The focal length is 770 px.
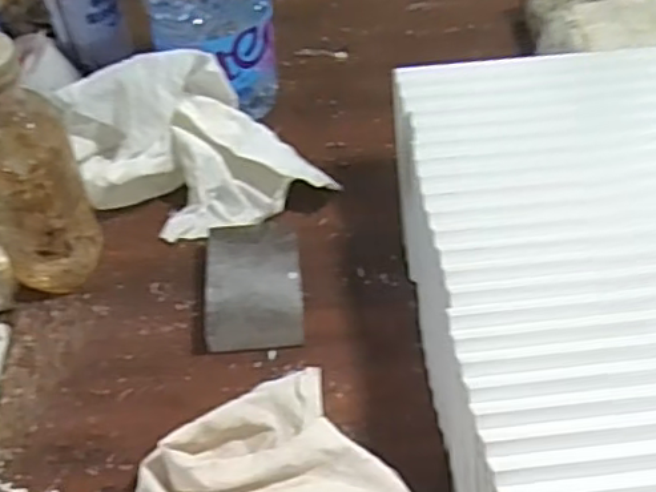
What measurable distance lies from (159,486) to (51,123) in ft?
0.80

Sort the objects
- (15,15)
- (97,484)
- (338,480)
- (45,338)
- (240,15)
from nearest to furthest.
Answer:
1. (338,480)
2. (97,484)
3. (45,338)
4. (240,15)
5. (15,15)

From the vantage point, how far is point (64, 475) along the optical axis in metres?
0.50

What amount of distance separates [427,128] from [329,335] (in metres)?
0.17

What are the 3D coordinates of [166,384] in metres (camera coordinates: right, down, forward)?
(-0.114, 0.098, 0.544)

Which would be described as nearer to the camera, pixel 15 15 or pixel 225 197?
pixel 225 197

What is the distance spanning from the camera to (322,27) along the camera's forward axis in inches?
31.59

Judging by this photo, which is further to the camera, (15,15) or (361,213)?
(15,15)

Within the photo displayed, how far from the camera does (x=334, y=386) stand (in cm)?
53.8

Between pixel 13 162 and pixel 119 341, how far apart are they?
0.509ft

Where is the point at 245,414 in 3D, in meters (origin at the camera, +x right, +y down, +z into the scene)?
(-0.052, 0.107, 0.488)

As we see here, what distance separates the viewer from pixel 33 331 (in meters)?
0.57

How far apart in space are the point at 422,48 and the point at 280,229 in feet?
0.94

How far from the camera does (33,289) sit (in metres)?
0.59

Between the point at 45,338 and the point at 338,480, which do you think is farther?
the point at 45,338

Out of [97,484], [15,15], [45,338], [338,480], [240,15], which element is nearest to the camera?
[338,480]

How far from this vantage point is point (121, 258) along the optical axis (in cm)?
60.8

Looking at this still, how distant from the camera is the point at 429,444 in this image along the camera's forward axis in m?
0.50

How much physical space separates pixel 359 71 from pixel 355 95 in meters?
0.04

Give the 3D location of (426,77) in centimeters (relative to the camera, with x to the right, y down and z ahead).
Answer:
(7.4, -12.6, 57.6)

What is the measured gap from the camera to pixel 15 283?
0.59 m

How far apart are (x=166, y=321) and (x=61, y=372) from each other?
8.2cm

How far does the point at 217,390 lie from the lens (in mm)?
543
